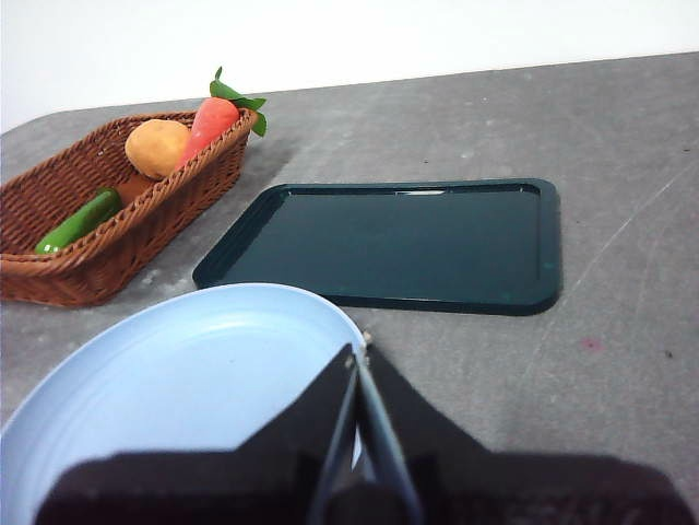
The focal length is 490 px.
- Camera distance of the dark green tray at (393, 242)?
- 38.4 cm.
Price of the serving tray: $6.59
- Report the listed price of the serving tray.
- The serving tray is priced at $6.59.
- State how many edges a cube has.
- A cube has 12 edges.
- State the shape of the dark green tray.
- Rectangular with rounded corners
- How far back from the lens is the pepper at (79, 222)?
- Approximately 42.0 cm.
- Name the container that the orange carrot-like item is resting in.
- The orange carrot-like item is resting in a brown woven basket.
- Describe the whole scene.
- A gray surface holds a light blue plate, a dark green tray and a brown woven basket with a few toy-like vegetables in it. Dark gripper fingers reach in from the bottom edge, and the background is plain white.
